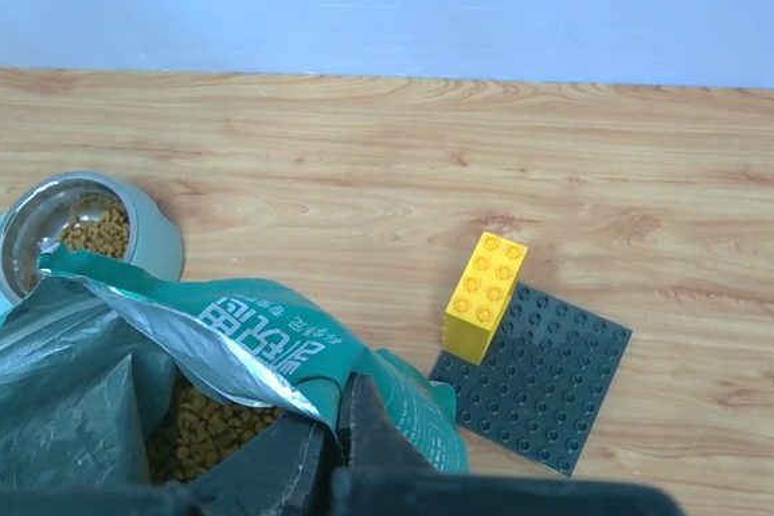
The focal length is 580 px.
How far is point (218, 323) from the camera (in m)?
0.13
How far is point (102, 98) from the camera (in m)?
0.60
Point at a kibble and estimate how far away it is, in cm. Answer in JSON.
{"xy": [100, 235], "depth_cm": 52.7}
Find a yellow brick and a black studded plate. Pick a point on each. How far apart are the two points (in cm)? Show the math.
Yellow brick: pixel (483, 292), depth ≈ 37.7 cm
Black studded plate: pixel (531, 395), depth ≈ 45.2 cm
Gap in the image plane ≈ 9.5 cm
Depth gap = 45.2 - 37.7 = 7.5 cm
Straight-line distance = √(gap in the image plane² + depth gap²) = √(9.5² + 7.5²) = 12.1 cm
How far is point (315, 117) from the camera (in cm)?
56.1
